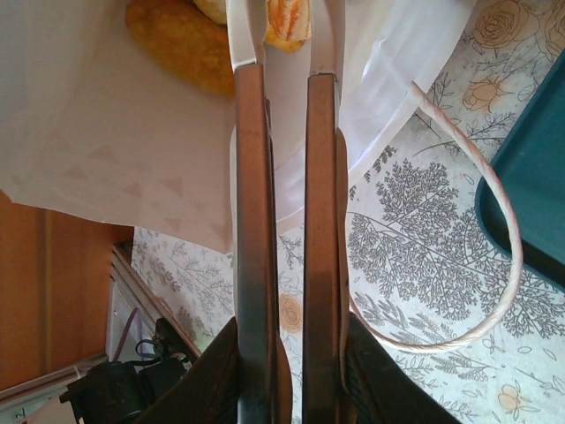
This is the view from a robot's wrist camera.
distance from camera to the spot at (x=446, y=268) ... 235 millimetres.
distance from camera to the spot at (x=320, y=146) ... 81 millimetres.
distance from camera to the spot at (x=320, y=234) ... 77 millimetres.
